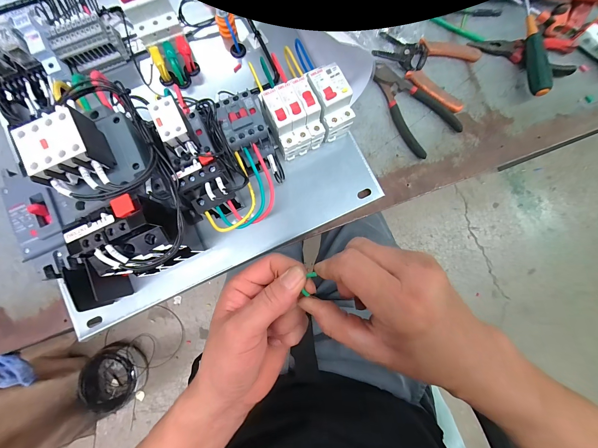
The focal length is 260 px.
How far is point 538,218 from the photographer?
977 mm

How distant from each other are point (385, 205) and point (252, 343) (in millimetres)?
257

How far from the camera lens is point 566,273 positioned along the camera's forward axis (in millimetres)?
905

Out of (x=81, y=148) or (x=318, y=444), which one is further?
(x=318, y=444)

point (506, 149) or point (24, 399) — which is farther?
point (24, 399)

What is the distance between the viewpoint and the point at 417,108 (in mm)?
378

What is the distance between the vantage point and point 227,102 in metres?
0.276

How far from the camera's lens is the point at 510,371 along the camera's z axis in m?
0.184

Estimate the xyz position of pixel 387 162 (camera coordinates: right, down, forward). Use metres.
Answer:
(0.126, -0.088, 0.367)

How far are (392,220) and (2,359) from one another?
3.421 feet

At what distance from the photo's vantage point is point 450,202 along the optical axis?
3.246 ft

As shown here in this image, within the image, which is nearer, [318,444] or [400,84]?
[318,444]

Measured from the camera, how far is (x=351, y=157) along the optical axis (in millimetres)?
357

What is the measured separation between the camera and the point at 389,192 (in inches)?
14.16

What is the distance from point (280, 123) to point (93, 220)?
7.77 inches

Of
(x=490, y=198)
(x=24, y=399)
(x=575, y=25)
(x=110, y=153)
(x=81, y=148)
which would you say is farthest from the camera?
(x=490, y=198)

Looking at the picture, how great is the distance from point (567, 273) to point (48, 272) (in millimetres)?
1363

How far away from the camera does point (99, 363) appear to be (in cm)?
87.4

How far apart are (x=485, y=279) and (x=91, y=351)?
4.699 ft

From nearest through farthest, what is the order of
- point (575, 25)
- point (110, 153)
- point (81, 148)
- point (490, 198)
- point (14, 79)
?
point (81, 148) < point (110, 153) < point (14, 79) < point (575, 25) < point (490, 198)

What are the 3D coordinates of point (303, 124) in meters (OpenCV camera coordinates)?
(0.005, -0.120, 0.310)

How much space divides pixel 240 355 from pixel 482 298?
106.9 cm

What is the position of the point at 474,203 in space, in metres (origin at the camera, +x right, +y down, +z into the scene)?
(0.682, -0.079, 1.001)
